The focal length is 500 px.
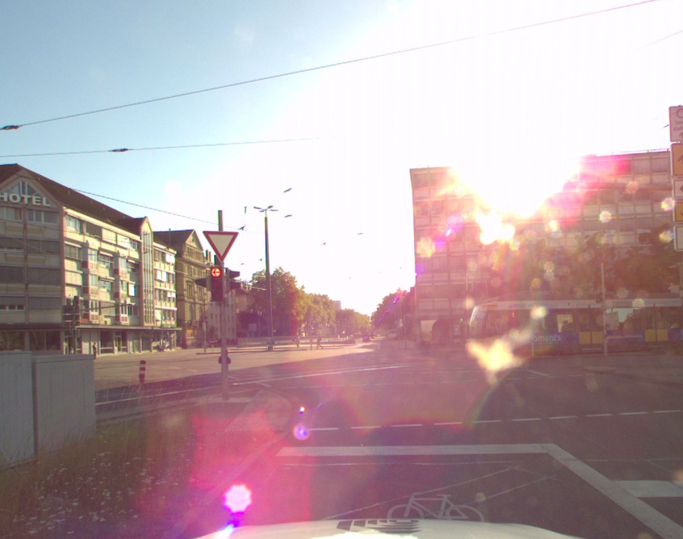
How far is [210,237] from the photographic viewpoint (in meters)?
12.2

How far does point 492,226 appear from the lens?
179 ft

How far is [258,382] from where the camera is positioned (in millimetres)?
16160

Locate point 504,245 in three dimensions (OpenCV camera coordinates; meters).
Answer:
(15.97, -2.18, 48.12)

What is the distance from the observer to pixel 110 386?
254 inches

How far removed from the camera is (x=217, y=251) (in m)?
12.2

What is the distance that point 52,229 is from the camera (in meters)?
56.2

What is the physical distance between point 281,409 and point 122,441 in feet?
17.0

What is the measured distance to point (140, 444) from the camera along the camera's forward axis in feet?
17.6

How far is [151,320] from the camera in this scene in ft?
246

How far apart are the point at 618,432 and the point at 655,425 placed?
94 cm

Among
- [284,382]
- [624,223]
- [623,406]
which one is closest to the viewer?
[623,406]

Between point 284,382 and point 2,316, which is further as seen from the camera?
point 2,316

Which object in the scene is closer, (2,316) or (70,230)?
(2,316)

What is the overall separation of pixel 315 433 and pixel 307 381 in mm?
8593

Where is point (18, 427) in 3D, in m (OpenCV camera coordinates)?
(-3.08, 1.51, 4.88)

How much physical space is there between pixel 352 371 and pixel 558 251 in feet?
134

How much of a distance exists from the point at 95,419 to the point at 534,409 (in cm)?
741

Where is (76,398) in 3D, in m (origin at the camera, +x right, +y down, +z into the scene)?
(-2.89, 1.41, 5.58)

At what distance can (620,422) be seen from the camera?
7.61 m

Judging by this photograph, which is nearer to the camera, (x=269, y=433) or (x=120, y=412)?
(x=120, y=412)

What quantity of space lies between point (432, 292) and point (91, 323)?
39850 millimetres

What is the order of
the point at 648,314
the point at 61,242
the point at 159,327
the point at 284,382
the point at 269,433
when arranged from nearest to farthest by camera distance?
1. the point at 269,433
2. the point at 284,382
3. the point at 648,314
4. the point at 61,242
5. the point at 159,327
